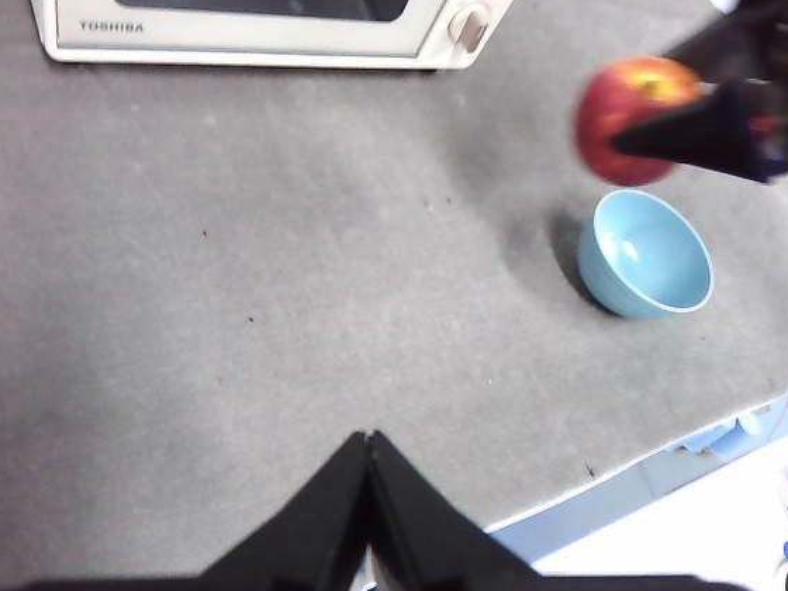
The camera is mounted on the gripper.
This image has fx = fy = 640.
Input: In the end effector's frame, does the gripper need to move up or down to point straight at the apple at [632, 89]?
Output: Up.
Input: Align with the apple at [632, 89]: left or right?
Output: Right.
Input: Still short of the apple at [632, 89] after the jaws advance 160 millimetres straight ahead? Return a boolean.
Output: True
